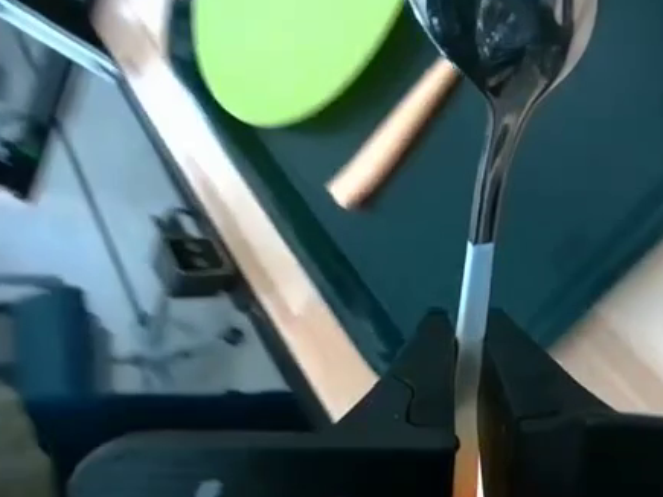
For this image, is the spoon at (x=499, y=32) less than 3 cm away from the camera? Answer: No.
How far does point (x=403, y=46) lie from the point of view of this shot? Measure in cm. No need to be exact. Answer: Point (x=403, y=46) sits about 30 cm away.
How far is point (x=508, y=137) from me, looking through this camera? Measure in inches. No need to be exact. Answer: It's about 3 in away.
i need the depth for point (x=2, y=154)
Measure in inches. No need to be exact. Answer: 29 in.
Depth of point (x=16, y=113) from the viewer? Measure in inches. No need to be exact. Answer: Maybe 29 in.
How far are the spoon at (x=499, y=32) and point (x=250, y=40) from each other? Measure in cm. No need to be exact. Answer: Straight line: 35 cm.
